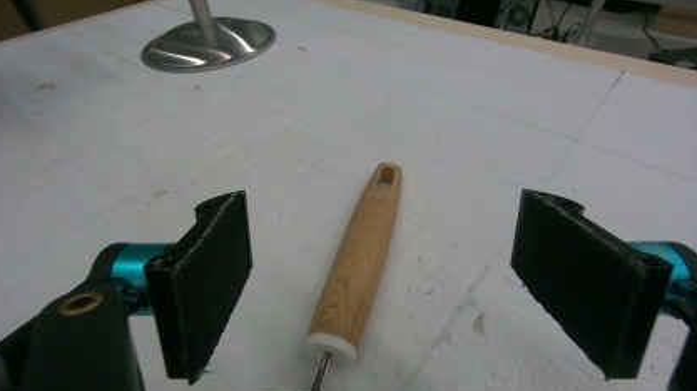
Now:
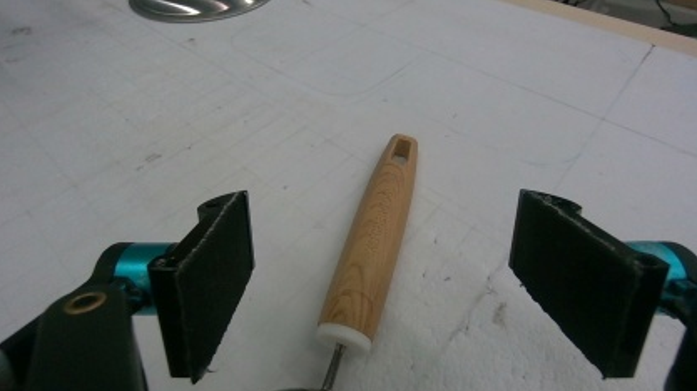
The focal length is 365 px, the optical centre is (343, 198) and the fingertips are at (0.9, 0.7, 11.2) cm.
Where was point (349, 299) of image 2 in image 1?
[335, 310]
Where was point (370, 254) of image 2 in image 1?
[354, 270]
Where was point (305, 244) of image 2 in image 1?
[298, 265]
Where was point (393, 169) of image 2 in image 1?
[378, 194]
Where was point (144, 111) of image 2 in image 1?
[153, 152]
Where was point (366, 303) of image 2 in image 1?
[351, 313]
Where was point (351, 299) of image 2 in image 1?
[337, 311]
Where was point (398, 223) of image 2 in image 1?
[382, 241]
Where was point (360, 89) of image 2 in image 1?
[349, 124]
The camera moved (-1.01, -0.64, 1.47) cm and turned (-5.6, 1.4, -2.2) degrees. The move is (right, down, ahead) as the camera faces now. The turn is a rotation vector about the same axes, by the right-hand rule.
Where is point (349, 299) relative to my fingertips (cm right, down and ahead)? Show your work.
In image 1: (335, 310)
Lens distortion: small
Corrected for the turn = (335, 310) rotated by (5.6, -1.4, 2.2) degrees = (323, 272)
Shift in y = 272 - 299 = -27 px
Pixels from centre = 272 - 198 = 74 px
Depth = (focal length * move down - pixels from centre * move ahead) / shift = (365 * (-0.64) - 74 * 1.47) / (-27) = (-233.6 - 108.78) / (-27) = -342.38 / (-27) = 12.7 cm
Right of the camera = (x - centre x) * depth / focal length = (349 - 343) * 12.7 / 365 = 0.2 cm
Down from the camera = (y - centre y) * depth / focal length = (299 - 198) * 12.7 / 365 = 3.5 cm
From the fingertips = (right, down, depth) - fingertips = (0.2, 3.5, 12.7) - (0.9, 0.7, 11.2) = (-0.7, 2.8, 1.5) cm
Between the fingers? no
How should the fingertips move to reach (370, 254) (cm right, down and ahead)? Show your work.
In image 1: (354, 270)
Lens distortion: small
Corrected for the turn = (354, 270) rotated by (5.6, -1.4, 2.2) degrees = (343, 234)
Shift in x = 343 - 370 = -27 px
Pixels from centre = 343 - 343 = 0 px
Depth = (focal length * move right - pixels from centre * move ahead) / shift = (365 * (-1.01) - 0 * 1.47) / (-27) = (-368.65 - 0) / (-27) = -368.65 / (-27) = 13.7 cm
Right of the camera = (x - centre x) * depth / focal length = (370 - 343) * 13.7 / 365 = 1.0 cm
Down from the camera = (y - centre y) * depth / focal length = (254 - 198) * 13.7 / 365 = 2.1 cm
From the fingertips = (right, down, depth) - fingertips = (1.0, 2.1, 13.7) - (0.9, 0.7, 11.2) = (0.1, 1.4, 2.5) cm
Between the fingers? no
